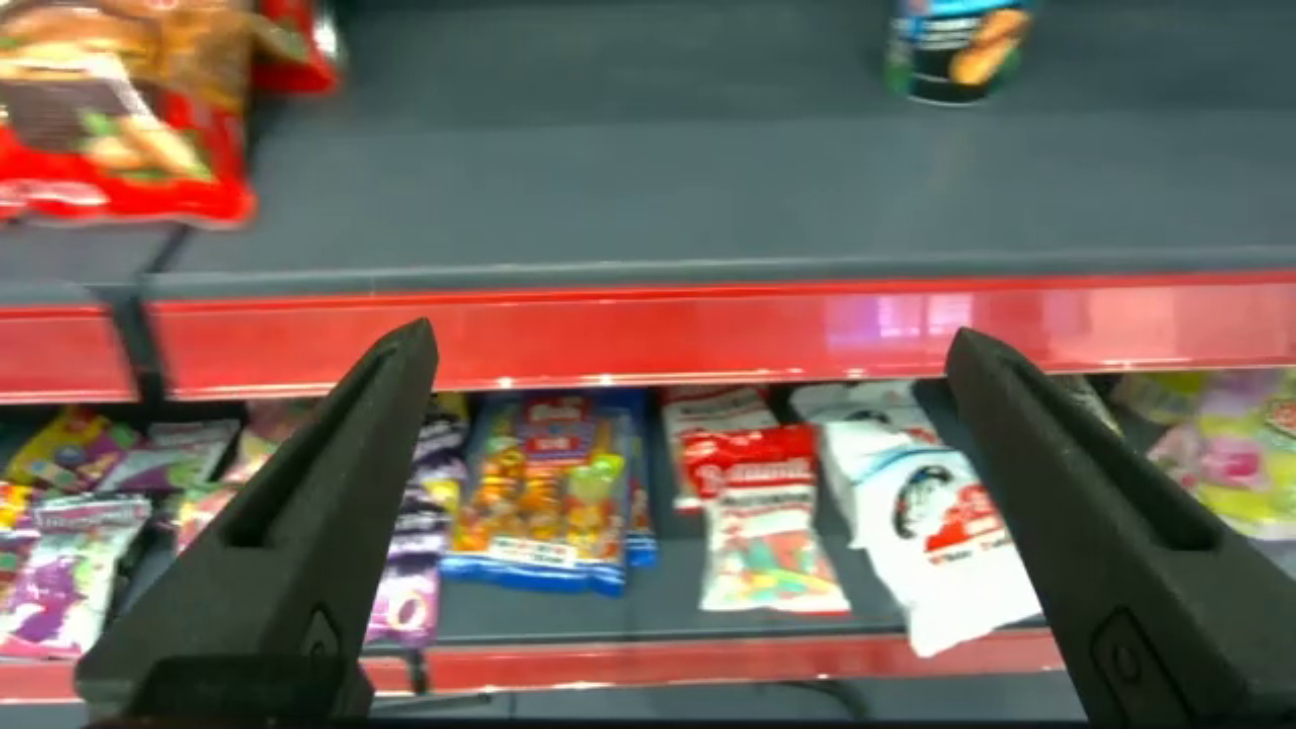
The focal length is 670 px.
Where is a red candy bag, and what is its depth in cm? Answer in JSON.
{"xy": [750, 466], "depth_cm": 55.4}
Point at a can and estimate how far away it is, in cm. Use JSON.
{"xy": [956, 37], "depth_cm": 28.9}
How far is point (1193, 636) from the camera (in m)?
0.070
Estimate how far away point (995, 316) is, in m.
0.232
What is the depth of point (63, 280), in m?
0.232
